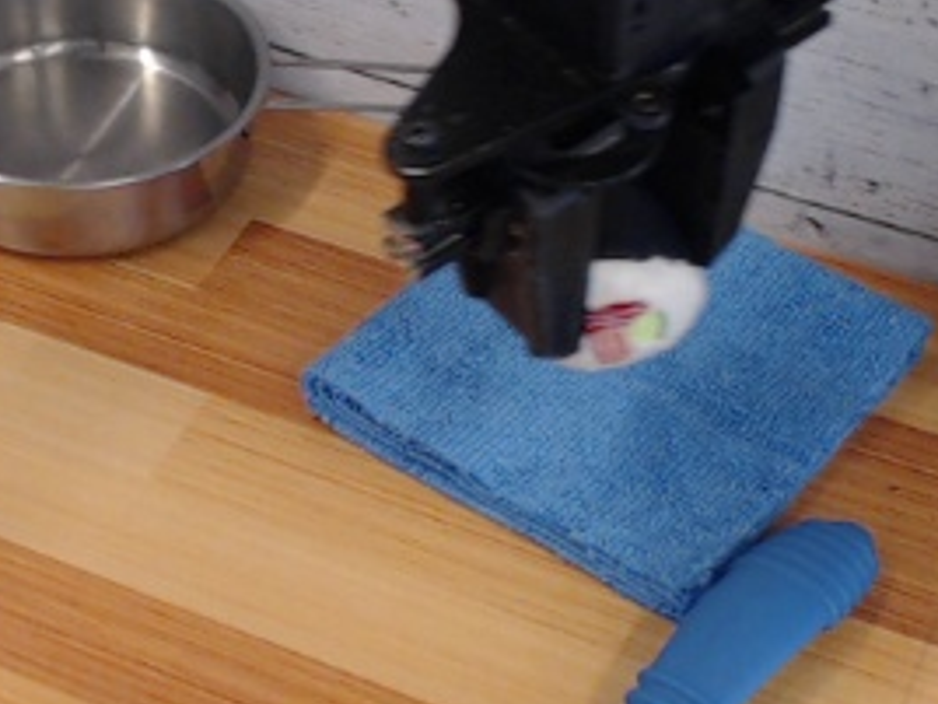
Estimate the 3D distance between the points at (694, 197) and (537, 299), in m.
0.050
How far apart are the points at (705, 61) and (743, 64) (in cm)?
0.7
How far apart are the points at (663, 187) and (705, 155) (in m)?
0.019
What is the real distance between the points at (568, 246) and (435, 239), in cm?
2.7
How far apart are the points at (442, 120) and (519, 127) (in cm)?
1.3
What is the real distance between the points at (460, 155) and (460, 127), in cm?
0.6
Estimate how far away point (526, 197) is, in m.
0.364
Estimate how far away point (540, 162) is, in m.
0.368
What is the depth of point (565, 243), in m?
0.376
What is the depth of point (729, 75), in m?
0.385
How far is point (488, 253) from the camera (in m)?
0.405
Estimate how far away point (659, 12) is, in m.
0.353
